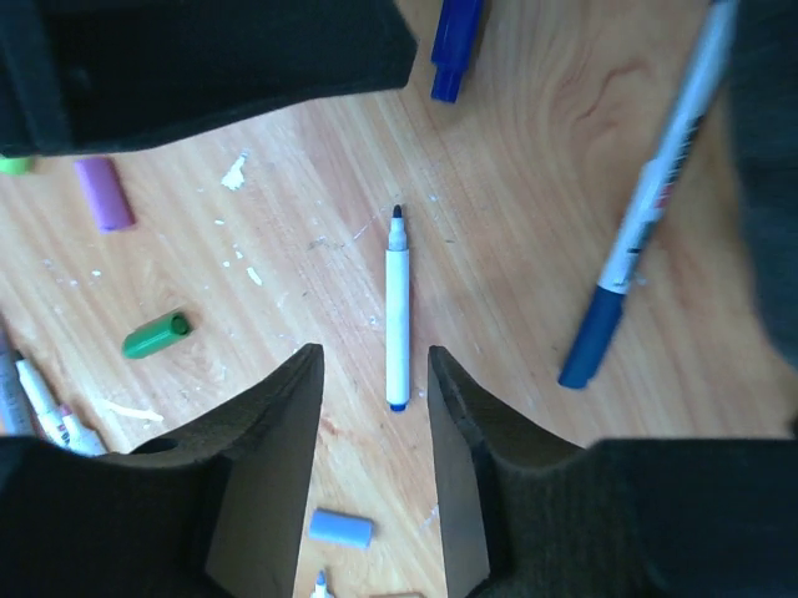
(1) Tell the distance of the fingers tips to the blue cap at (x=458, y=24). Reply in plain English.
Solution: The gap from the gripper tips to the blue cap at (x=458, y=24) is around 10.9 centimeters.
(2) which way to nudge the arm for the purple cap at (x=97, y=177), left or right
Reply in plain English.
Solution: From the hand's current position, the purple cap at (x=97, y=177) is to the left.
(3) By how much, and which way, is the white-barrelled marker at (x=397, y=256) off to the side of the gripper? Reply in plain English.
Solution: The lateral move that lines the hand up with the white-barrelled marker at (x=397, y=256) is 0.7 centimeters to the right.
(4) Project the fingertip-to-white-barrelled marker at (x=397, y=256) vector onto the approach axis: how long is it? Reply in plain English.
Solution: Projected onto the approach axis, the distance from the fingertips to the white-barrelled marker at (x=397, y=256) comes to 5.0 centimeters.
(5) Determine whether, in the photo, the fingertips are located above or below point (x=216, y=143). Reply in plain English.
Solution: In the photo, the fingertips are below point (x=216, y=143).
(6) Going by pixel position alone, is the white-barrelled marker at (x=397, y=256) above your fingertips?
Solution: Yes.
